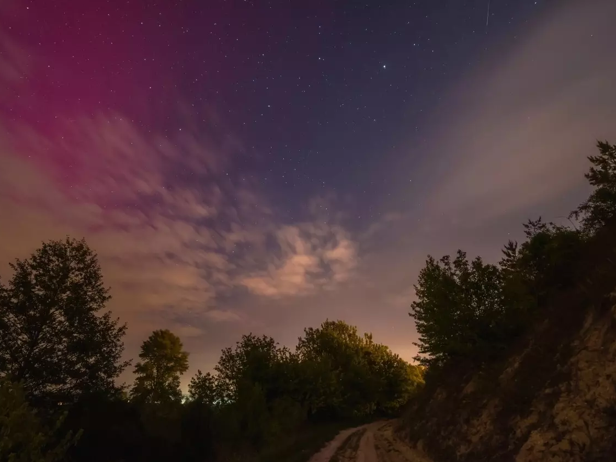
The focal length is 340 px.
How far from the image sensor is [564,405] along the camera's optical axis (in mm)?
12000

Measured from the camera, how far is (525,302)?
70.3ft

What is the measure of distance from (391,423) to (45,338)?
3938cm

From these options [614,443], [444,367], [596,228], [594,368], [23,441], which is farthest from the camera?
[444,367]

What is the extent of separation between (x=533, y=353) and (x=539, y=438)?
20.3ft

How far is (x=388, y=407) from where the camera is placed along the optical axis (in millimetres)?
61263

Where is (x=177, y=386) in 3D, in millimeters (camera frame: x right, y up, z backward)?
(-23307, -27624, -60061)

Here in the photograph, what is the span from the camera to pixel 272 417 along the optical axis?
3288cm

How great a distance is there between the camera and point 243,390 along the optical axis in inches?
1280

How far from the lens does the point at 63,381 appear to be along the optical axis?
22278mm

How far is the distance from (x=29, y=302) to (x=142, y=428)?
38.8ft

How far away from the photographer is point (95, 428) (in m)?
21.2

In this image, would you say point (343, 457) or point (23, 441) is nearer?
point (23, 441)

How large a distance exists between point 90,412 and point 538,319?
1115 inches

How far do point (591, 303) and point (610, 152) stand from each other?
28.2ft

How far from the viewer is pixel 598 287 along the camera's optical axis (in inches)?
602

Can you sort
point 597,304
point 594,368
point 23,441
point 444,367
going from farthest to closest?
1. point 444,367
2. point 597,304
3. point 594,368
4. point 23,441

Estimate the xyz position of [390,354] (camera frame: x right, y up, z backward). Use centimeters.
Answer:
(1594, -2405, -6700)

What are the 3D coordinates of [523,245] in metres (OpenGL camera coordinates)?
(15.18, -1.05, -24.60)

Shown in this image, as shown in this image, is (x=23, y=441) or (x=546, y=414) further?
(x=546, y=414)

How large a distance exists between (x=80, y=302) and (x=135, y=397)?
42.2ft

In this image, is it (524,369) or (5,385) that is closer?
(5,385)

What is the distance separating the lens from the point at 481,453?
15414 mm
